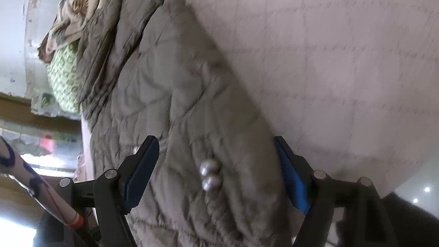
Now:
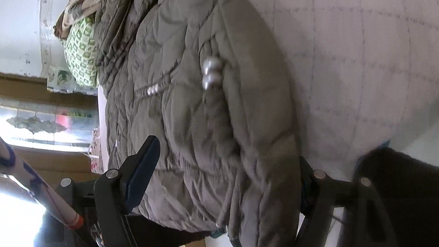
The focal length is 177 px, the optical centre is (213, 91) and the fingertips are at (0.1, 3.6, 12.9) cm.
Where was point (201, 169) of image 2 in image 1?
[200, 238]
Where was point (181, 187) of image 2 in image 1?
[174, 240]
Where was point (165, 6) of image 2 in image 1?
[146, 61]
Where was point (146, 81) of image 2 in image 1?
[131, 139]
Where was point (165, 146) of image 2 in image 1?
[155, 207]
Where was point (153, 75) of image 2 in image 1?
[138, 137]
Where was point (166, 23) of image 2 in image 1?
[148, 85]
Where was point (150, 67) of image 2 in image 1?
[134, 126]
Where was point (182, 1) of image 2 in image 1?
[165, 69]
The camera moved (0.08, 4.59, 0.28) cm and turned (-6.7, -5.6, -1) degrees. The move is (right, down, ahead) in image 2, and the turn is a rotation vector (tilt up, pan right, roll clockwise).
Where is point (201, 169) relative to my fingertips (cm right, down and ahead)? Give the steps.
In image 1: (200, 238)
Lens distortion: too large to triangulate
Depth ≈ 11.8 cm
Right of the camera ≈ -0.9 cm
Down from the camera ≈ 5.6 cm
Offset = (right, down, depth) − fingertips = (-0.9, 5.6, 11.8) − (0.1, 3.6, 12.9) = (-1.0, 2.0, -1.1) cm
Would closing now pinch that exact spot? maybe
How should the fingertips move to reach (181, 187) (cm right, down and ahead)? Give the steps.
In image 1: (174, 240)
Lens distortion: too large to triangulate
Depth ≈ 14.6 cm
Right of the camera ≈ -3.0 cm
Down from the camera ≈ 8.9 cm
Offset = (right, down, depth) − fingertips = (-3.0, 8.9, 14.6) − (0.1, 3.6, 12.9) = (-3.1, 5.3, 1.7) cm
Would closing now pinch that exact spot? no
